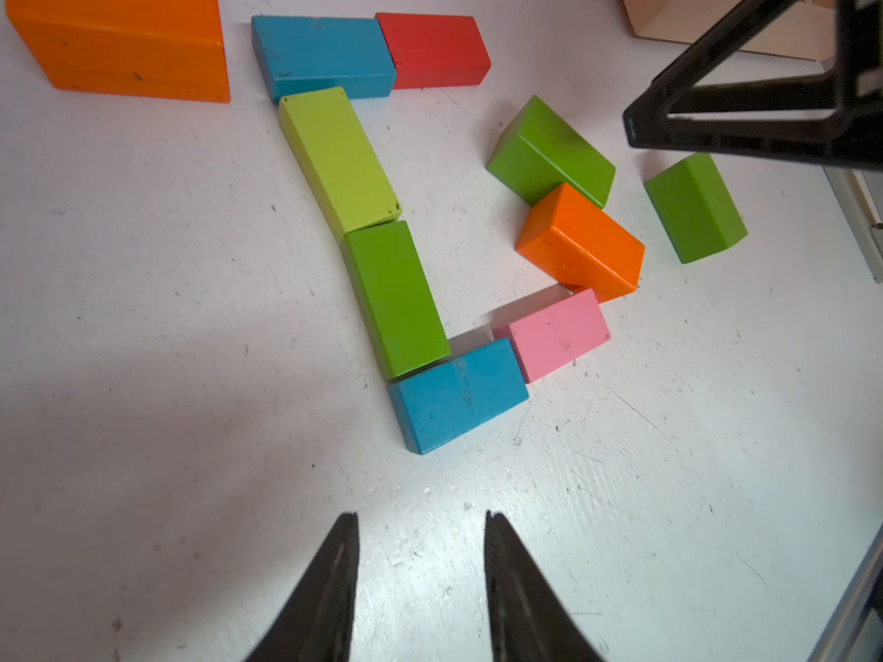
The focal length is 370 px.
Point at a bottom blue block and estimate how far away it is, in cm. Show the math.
Location: (443, 401)
Edge pixels: (399, 422), (520, 373)
Apparent size = √((520 - 399)² + (422 - 373)²) = 131 px
Physical size ≈ 6.0 cm
Depth = focal length × physical size / apparent size = 370 × 6.0 / 131 = 16.9 cm
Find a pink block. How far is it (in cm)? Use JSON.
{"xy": [565, 329], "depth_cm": 18.7}
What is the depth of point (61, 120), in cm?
13.6
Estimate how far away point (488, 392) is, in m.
0.164
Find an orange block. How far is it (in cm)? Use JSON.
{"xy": [113, 47], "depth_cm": 12.6}
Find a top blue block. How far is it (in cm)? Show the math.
Location: (315, 53)
Edge pixels: (257, 59), (389, 53)
Apparent size = √((389 - 257)² + (59 - 53)²) = 132 px
Physical size ≈ 6.0 cm
Depth = focal length × physical size / apparent size = 370 × 6.0 / 132 = 16.8 cm
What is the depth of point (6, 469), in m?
0.113
